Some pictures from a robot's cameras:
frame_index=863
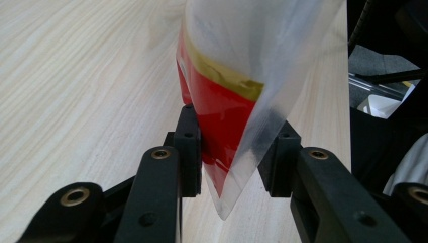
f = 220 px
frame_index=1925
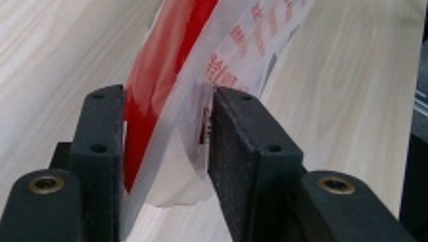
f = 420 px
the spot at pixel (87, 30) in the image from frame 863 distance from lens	10.0 inches.
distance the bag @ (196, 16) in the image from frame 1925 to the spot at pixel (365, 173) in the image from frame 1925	9.5 inches.
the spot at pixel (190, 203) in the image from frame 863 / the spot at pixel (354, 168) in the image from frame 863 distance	9.6 inches.
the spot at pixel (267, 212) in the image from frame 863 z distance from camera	7.1 inches.
